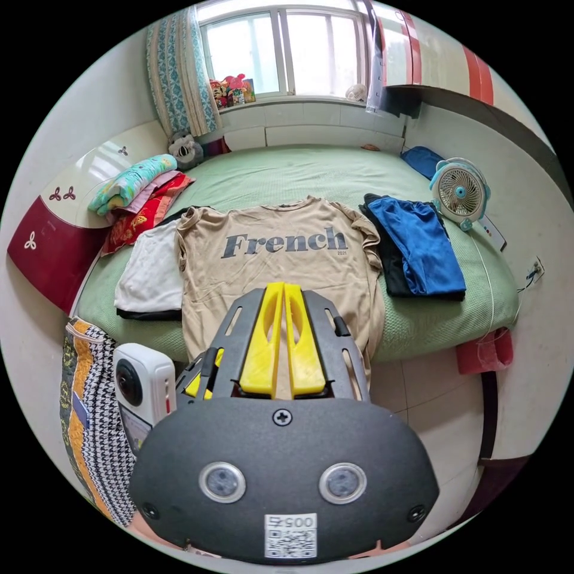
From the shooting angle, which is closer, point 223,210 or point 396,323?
point 396,323

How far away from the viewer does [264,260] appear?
0.444 meters

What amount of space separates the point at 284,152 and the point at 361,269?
46.86 inches

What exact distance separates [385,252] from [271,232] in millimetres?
335

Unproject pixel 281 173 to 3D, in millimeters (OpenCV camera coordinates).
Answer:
(-42, -620, 770)

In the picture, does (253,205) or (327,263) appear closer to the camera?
(327,263)

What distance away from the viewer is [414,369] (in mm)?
646

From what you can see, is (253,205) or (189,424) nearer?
(189,424)

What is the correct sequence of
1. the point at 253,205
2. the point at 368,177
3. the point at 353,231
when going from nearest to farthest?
the point at 353,231
the point at 253,205
the point at 368,177

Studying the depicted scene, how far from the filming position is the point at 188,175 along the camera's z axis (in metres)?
0.964

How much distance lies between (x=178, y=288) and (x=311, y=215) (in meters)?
0.462

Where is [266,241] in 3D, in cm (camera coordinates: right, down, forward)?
(-6.8, -14.4, 48.1)

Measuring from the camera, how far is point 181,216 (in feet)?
1.463

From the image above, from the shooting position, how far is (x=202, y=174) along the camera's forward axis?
921mm

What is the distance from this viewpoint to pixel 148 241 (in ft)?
1.413

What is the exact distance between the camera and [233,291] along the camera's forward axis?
1.318 feet

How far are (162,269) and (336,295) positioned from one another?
1.562ft

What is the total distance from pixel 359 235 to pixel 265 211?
321 mm

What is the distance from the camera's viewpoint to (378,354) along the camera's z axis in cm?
33.5

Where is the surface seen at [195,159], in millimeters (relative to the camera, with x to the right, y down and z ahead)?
(-782, -1077, 1008)

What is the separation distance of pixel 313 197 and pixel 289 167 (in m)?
0.467

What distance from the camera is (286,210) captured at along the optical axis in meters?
0.545

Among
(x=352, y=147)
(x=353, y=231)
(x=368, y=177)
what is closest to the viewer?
(x=353, y=231)
